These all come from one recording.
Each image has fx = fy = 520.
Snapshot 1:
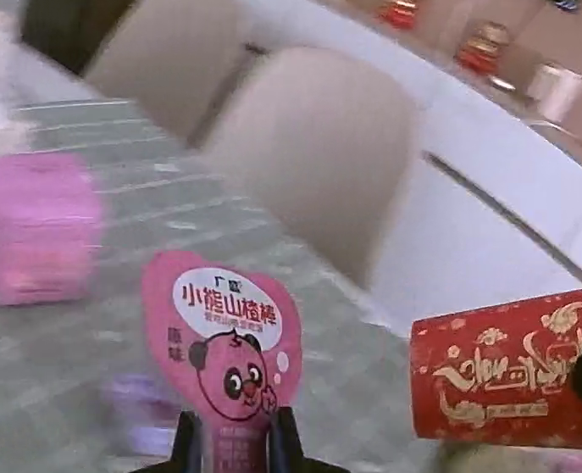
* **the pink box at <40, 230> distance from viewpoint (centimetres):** 31.1
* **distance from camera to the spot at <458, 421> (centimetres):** 19.0
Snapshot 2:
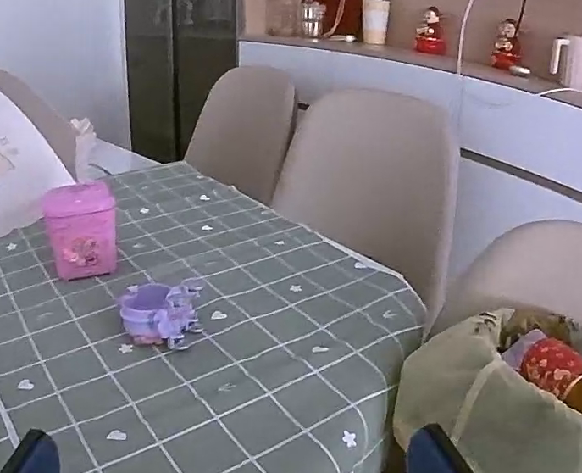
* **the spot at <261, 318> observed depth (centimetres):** 51.4
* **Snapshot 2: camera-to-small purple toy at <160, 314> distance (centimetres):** 44.0
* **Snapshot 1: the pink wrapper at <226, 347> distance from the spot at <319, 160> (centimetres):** 95.0
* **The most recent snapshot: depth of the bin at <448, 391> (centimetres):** 39.6
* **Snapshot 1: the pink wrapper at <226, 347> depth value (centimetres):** 12.2
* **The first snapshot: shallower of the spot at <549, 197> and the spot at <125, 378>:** spot at <125, 378>
